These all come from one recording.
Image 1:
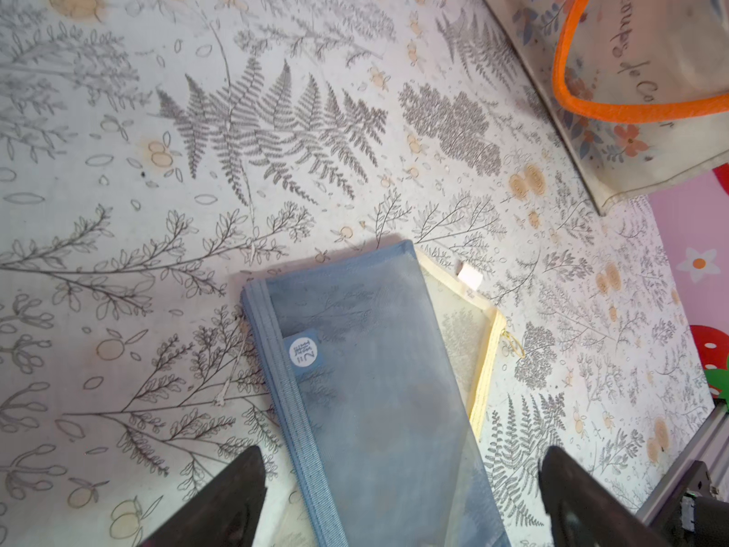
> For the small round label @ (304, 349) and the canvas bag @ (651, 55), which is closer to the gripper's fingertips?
the small round label
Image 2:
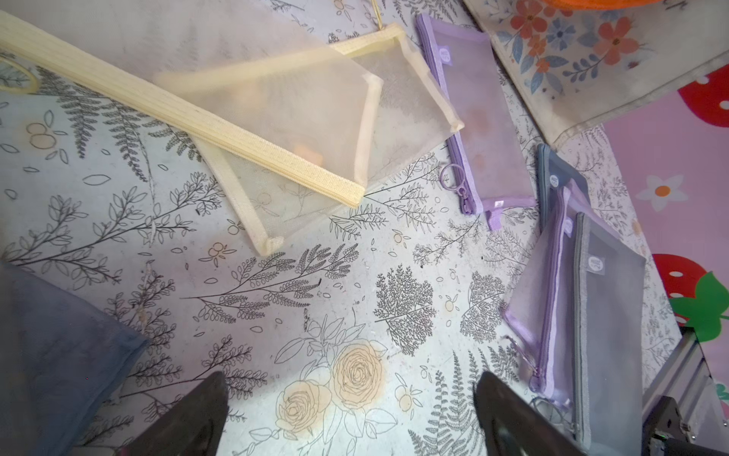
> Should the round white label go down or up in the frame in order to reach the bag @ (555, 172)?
up
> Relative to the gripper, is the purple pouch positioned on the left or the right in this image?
right
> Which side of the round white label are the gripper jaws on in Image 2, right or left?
left
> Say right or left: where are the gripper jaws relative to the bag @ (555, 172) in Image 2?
left
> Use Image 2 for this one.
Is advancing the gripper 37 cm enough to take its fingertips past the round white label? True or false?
true
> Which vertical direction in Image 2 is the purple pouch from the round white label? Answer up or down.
up
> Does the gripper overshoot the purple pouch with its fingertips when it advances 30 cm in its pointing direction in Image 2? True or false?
true
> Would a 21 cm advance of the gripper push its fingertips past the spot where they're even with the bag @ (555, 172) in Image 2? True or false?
false
